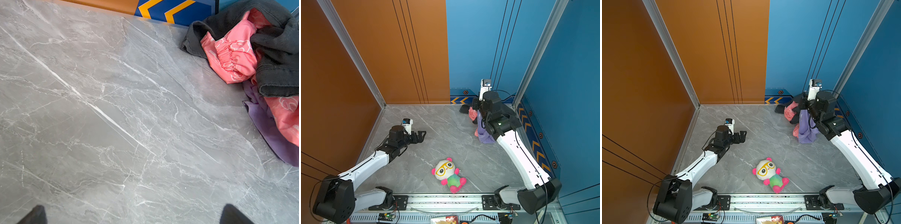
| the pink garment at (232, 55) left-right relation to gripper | Right |
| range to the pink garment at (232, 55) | 0.43 metres |
